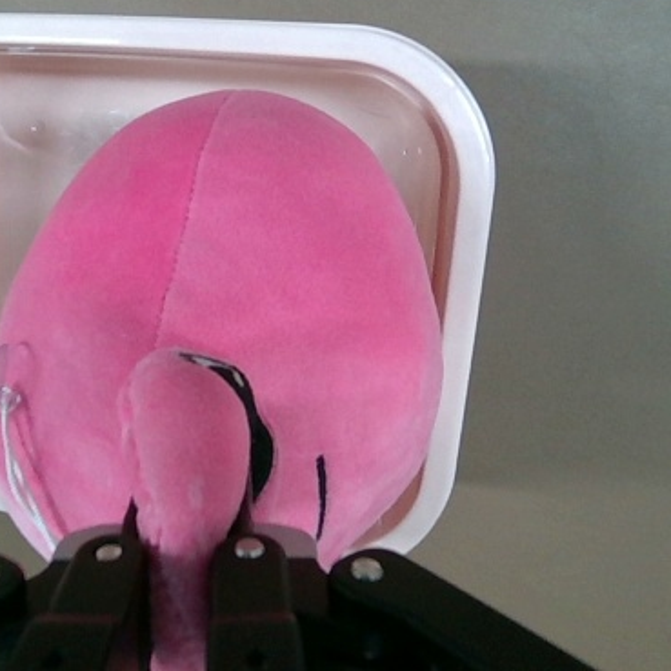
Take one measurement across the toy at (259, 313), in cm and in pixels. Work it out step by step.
Actual span ≈ 14.3 cm
Edge pixels: (33, 544), (390, 181)
Apparent span = √((390 - 33)² + (544 - 181)²) = 509 px
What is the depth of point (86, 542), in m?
0.120
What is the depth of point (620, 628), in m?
0.430
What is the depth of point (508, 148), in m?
0.389
